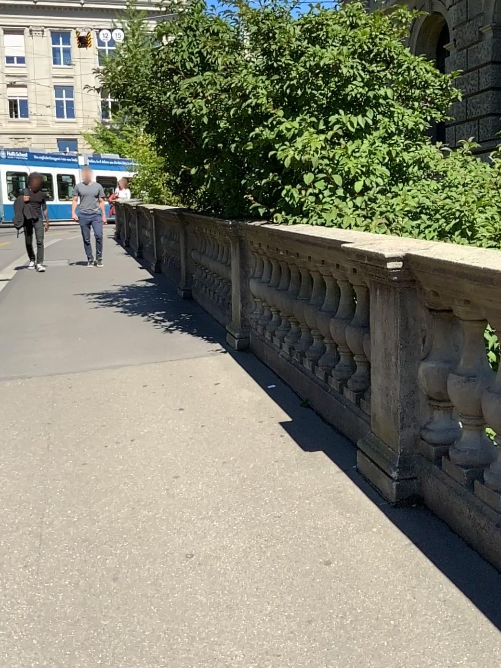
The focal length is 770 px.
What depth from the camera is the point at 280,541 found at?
9.68 ft

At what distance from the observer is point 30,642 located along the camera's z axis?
95.0 inches

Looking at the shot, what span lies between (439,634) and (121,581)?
3.60 feet

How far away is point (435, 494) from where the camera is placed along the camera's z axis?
3036mm

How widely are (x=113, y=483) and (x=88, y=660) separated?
1356mm

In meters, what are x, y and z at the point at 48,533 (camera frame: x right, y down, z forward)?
(-0.80, 0.80, 3.14)

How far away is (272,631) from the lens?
7.78 feet

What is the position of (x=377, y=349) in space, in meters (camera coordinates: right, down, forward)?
(0.55, 0.07, 3.34)

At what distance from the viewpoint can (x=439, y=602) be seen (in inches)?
96.3

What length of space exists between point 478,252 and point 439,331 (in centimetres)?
62

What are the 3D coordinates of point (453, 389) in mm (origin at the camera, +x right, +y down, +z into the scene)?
(756, 206, 2856)

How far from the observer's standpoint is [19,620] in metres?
2.53

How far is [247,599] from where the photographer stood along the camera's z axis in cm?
256

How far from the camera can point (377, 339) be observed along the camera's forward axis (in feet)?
10.9

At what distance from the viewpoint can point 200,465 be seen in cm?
378
